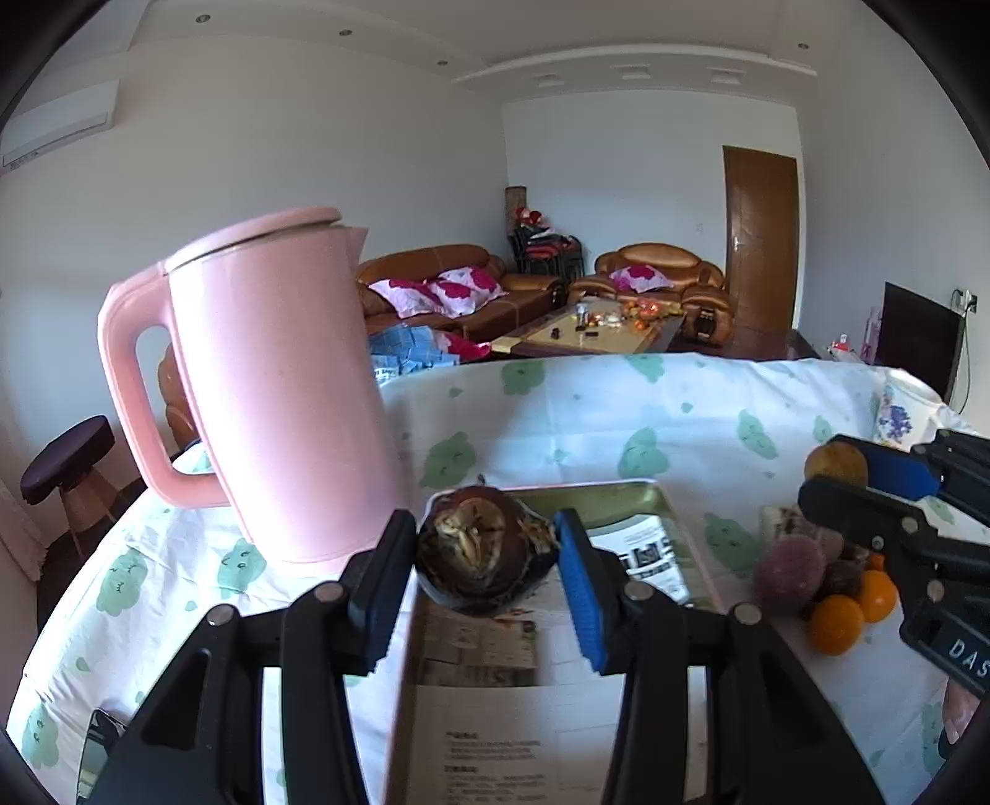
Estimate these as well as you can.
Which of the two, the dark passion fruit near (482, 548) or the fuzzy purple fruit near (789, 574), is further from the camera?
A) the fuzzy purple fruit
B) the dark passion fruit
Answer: A
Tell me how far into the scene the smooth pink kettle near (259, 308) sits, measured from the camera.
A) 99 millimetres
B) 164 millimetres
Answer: B
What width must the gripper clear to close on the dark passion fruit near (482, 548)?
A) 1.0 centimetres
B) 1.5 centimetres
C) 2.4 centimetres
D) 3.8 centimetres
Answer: D
